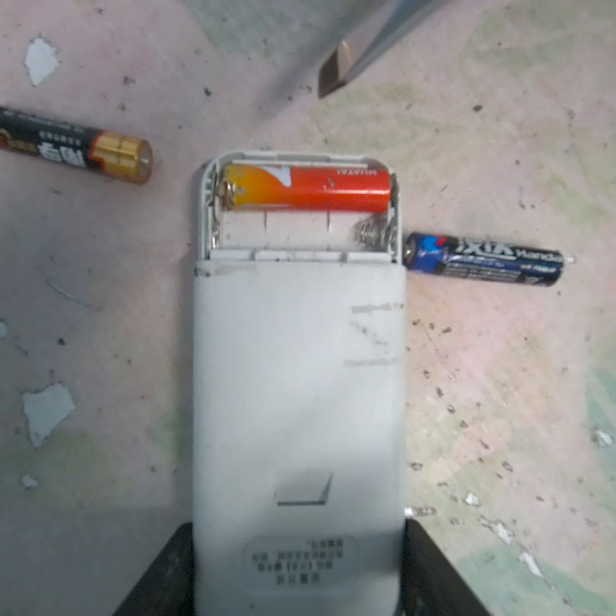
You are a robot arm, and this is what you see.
- The orange battery at (255, 187) is how far from the camera? Report lengths in mm.
- roughly 95 millimeters
- Depth of the gold-capped black battery at (115, 155) from the viewer? Report lengths in mm.
- roughly 91 millimeters
- wondering how long the blue battery at (444, 255) is
Report lengths in mm.
- roughly 46 millimeters
- Roughly how long would you say the orange battery at (255, 187) is? Report lengths in mm.
- roughly 47 millimeters
